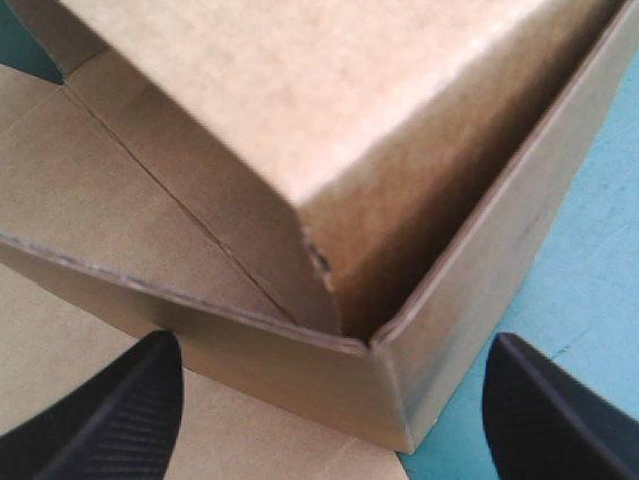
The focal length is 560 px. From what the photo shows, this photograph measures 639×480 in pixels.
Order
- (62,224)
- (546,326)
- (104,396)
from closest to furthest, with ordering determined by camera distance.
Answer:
(104,396), (546,326), (62,224)

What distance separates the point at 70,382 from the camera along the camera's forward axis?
271 millimetres

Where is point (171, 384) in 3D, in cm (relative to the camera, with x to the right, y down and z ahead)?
(-3.0, 2.9, 11.5)

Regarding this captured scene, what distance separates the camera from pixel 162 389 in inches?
4.31

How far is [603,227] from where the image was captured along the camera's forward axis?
0.842 ft

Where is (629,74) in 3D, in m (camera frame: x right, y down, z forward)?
(0.157, -0.084, 0.283)

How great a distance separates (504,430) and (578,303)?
0.516 ft

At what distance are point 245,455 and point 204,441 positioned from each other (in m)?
0.02

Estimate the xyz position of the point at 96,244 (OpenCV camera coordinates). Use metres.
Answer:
(-0.114, 0.002, 0.291)

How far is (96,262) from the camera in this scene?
0.29m

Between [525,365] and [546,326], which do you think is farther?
[546,326]

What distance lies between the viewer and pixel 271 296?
264 millimetres

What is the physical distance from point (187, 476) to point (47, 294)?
0.12 metres

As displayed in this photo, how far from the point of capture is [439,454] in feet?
0.77

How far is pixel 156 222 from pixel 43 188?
73 mm

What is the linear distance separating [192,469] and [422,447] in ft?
0.32

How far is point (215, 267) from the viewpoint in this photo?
274mm

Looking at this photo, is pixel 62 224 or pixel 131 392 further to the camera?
pixel 62 224

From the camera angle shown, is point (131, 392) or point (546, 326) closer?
point (131, 392)

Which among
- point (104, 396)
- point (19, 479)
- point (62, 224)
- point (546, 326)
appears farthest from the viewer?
point (62, 224)

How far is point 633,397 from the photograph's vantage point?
9.06 inches

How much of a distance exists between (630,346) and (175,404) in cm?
20.0

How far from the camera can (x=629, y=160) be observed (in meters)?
0.27
